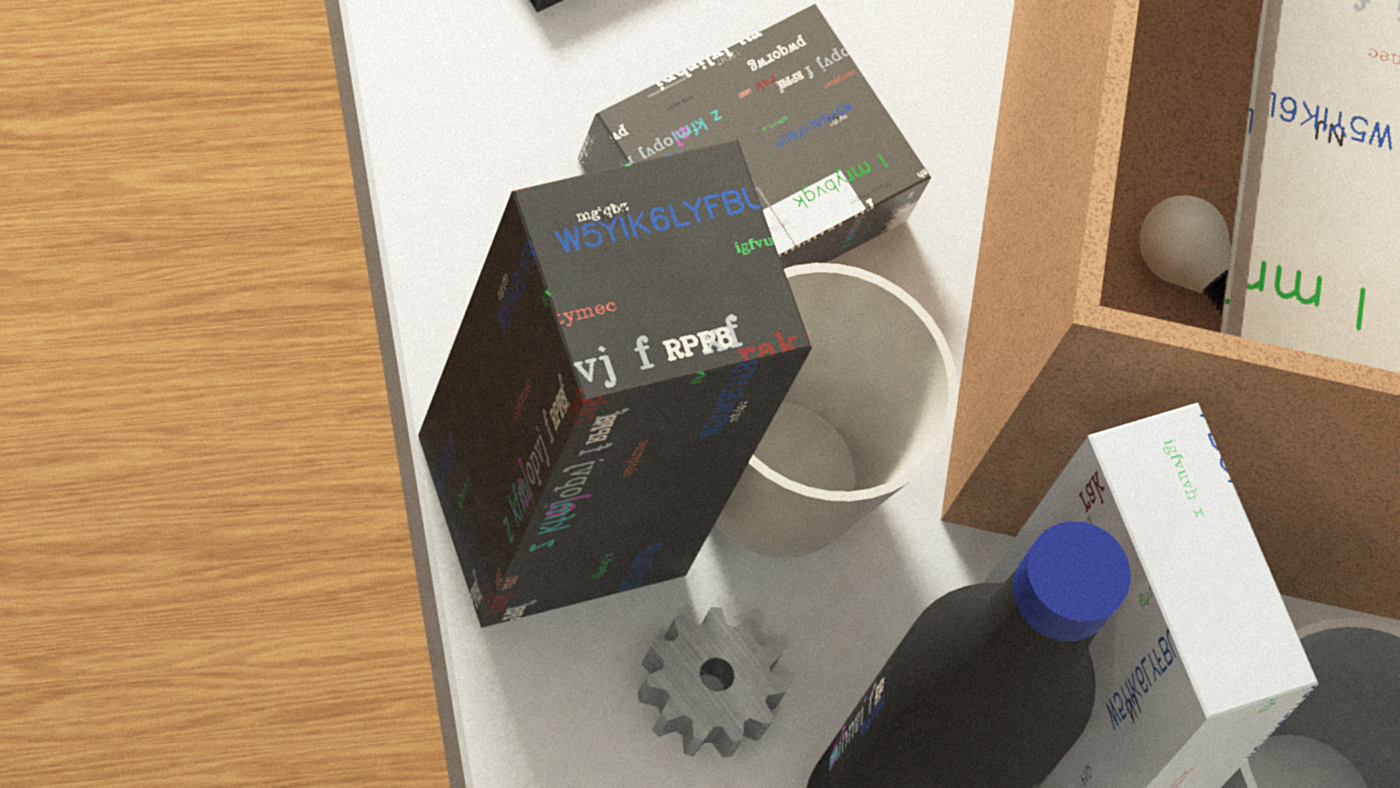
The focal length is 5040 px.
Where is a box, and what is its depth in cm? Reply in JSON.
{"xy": [1180, 615], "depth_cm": 149.1}
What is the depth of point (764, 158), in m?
1.67
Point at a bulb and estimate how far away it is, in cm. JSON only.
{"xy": [1188, 246], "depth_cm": 169.4}
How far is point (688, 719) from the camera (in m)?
1.61
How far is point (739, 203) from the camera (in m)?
1.48
